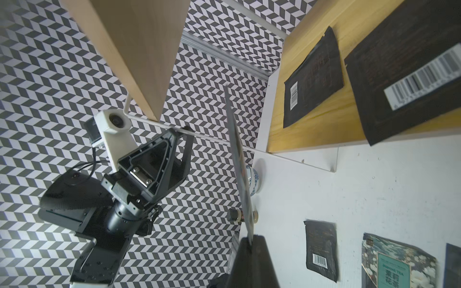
### For a person standing where the camera is and facing the same way, which hand, right or left, is nearer to the black tea bags at (320, 249)?
right

### If the black tea bags at (320, 249) were knocked straight sideways toward the closer of the photo's left and right edges, which edge would it head for, left or right?
right

### Starting at the middle of the photo, does the path to the patterned tea bag at (395, 261) head away from or towards the right border?
towards

### Because of the patterned tea bag at (395, 261), which side of the frame is the risky lane, right or left?
right

